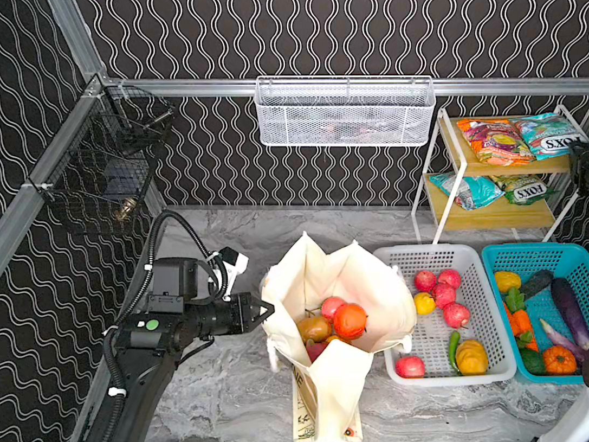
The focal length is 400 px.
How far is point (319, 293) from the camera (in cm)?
92.5
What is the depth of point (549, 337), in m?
0.94
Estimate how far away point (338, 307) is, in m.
0.92
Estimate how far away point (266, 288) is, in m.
0.76
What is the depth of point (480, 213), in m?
1.00
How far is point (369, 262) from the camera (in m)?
0.79
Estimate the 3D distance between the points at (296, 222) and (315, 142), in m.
0.31
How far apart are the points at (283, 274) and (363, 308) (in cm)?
23.0
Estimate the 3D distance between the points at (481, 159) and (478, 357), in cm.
42.1
